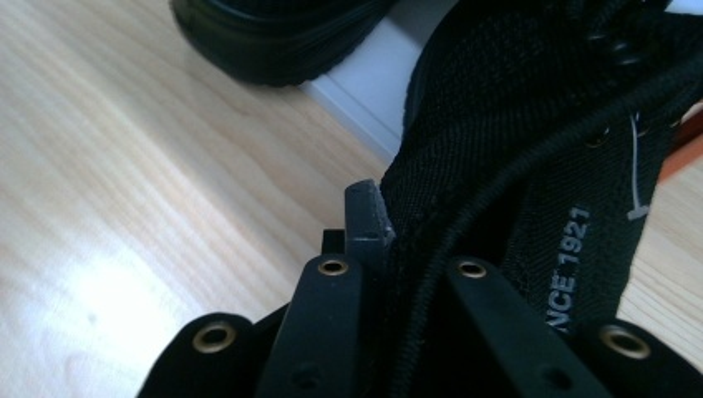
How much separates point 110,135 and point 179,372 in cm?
16.5

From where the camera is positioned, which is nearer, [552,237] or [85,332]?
[552,237]

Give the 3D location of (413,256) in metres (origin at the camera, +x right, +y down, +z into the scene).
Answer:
(0.015, 0.013, 0.085)

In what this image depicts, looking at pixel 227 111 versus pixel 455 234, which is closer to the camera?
pixel 455 234

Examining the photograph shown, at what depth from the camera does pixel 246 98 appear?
0.190m

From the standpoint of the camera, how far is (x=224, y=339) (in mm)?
61

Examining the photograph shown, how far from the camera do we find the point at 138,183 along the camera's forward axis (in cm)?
17.0

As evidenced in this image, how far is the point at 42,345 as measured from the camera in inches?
5.75

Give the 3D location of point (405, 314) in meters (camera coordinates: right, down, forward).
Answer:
(0.012, 0.024, 0.076)

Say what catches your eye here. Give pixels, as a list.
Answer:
- black shoe (513, 125)

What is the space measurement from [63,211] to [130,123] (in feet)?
0.166

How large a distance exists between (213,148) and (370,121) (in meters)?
0.081

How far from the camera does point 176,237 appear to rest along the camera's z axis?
0.165 m

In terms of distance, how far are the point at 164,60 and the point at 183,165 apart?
62mm

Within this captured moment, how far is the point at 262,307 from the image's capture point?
16.0cm

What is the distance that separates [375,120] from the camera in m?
0.189

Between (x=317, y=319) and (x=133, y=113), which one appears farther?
(x=133, y=113)

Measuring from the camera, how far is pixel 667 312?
0.182 metres
